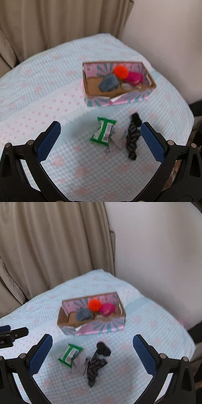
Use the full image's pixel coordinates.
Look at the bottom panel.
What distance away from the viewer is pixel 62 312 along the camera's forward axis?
18.64 inches

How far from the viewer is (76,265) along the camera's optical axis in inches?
34.46

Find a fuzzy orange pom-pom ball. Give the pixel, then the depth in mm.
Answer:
(94, 304), 494 mm

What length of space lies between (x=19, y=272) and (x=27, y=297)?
0.931ft

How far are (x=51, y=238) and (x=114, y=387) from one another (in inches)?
41.92

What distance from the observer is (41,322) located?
533 mm

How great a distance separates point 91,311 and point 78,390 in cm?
38.6

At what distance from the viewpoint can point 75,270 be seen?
901 mm

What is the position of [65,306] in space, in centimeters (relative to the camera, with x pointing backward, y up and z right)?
(-52.5, -1.7, -20.2)

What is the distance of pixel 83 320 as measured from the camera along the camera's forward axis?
463mm

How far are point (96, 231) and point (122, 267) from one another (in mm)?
459

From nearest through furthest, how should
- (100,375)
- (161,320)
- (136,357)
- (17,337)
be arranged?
(17,337) < (100,375) < (136,357) < (161,320)

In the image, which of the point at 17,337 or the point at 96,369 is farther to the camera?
the point at 96,369

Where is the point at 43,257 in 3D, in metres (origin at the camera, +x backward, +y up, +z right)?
(-0.661, 0.418, -0.487)

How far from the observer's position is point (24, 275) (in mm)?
606

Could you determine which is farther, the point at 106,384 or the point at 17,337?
the point at 106,384

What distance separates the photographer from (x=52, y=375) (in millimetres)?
294

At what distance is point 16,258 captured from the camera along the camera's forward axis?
537mm
